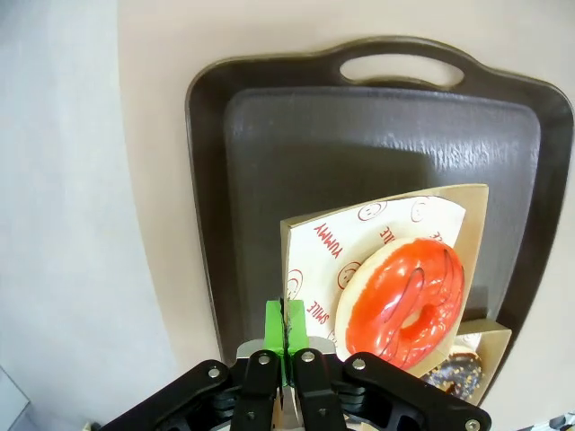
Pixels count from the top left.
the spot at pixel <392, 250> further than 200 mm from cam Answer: nope
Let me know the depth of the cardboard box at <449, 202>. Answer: about 165 mm
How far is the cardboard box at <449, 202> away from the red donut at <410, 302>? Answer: about 59 mm
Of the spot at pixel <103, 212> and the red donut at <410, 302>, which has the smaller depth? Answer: the red donut at <410, 302>
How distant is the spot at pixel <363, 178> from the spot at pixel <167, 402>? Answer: about 193 mm
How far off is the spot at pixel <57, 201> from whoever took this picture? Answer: about 1114 mm
